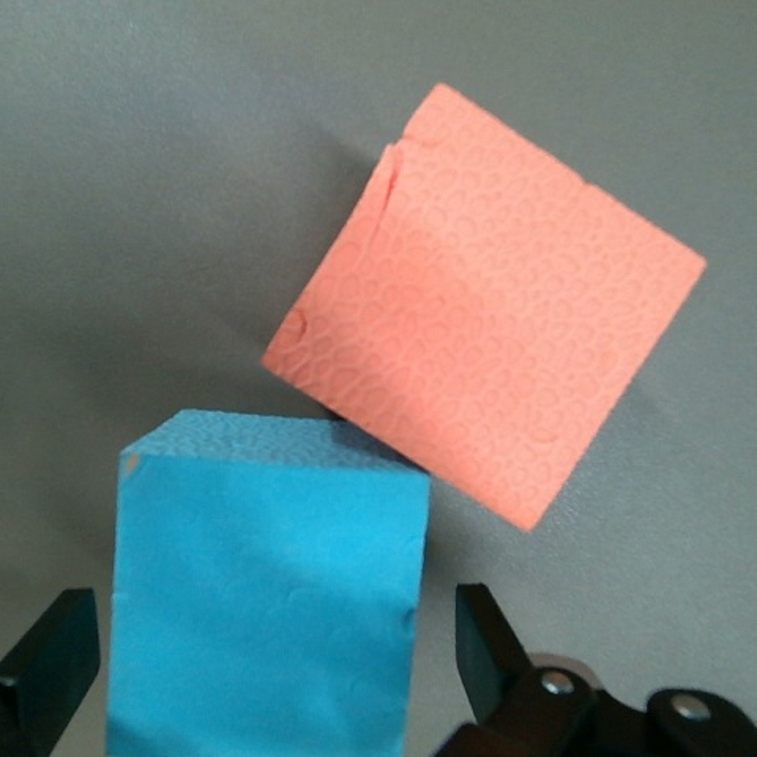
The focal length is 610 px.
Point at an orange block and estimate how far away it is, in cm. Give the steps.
Location: (488, 298)
Edges: (390, 444), (571, 171)
Apparent size = √((571 − 390)² + (444 − 171)²) = 328 px
Physical size ≈ 5.8 cm
Depth = focal length × physical size / apparent size = 610 × 5.8 / 328 = 10.8 cm
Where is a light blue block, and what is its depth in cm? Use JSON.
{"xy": [268, 593], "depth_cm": 11.5}
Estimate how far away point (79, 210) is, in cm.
16.9
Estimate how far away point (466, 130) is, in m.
0.108
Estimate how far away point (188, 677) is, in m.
0.116
